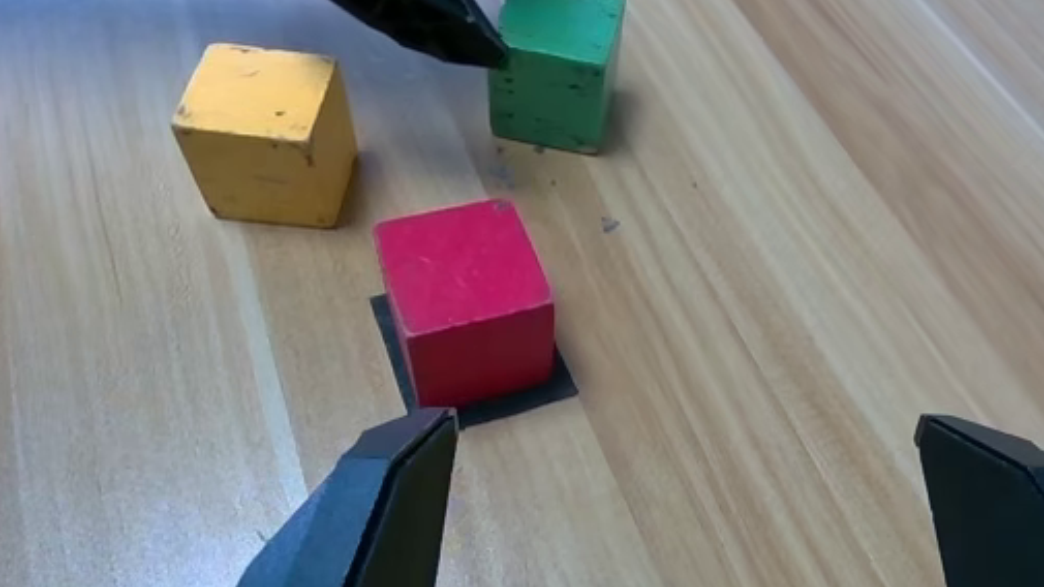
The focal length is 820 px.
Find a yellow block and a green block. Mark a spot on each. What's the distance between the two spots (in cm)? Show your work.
Yellow block: at (265, 133), depth ≈ 23.6 cm
Green block: at (550, 96), depth ≈ 27.9 cm
Offset in the image plane ≈ 8.4 cm
Depth offset = 27.9 - 23.6 = 4.3 cm
Total distance = √(offset in the image plane² + depth offset²) = √(8.4² + 4.3²) = 9.4 cm
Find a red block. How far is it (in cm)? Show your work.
Position in the image: (462, 271)
Edges: (448, 209), (495, 396)
Span in the image = √((495 - 448)² + (396 - 209)²) = 193 px
True span ≈ 5.4 cm
Distance = focal length × true span / span in the image = 820 × 5.4 / 193 = 22.9 cm
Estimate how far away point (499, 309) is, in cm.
21.2
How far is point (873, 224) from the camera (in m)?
0.295
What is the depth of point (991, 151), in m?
0.321
